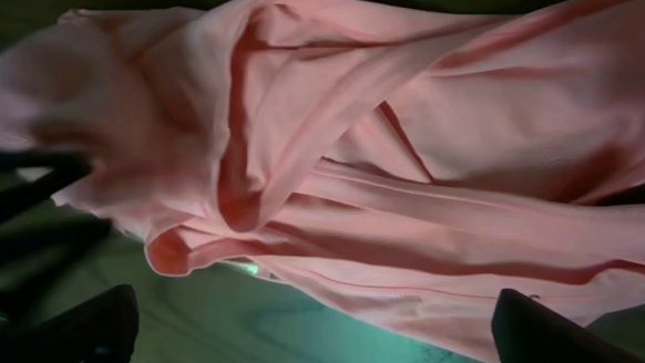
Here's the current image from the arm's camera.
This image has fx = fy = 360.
Is the surface at (x=223, y=192) more than 5.8 inches from where the picture was taken?
Yes.
Is the surface at (x=273, y=68) more than 6.1 inches from where the picture was taken?
Yes.
Is the surface at (x=457, y=278) more than 16 inches from where the picture was taken?
No.
Is the surface at (x=292, y=360) more than 5 inches from where the picture was taken?
Yes.
